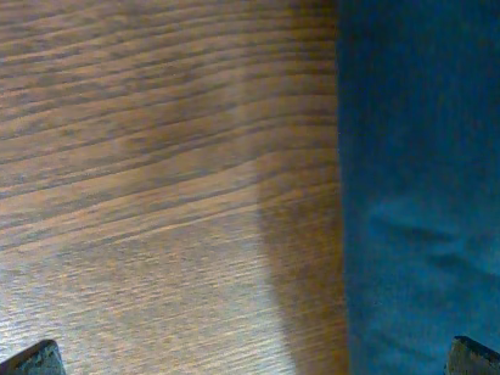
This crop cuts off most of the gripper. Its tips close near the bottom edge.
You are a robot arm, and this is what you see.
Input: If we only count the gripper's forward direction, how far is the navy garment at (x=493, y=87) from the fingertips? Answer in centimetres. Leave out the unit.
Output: 7.8
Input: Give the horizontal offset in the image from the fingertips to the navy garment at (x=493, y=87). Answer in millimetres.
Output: right 86
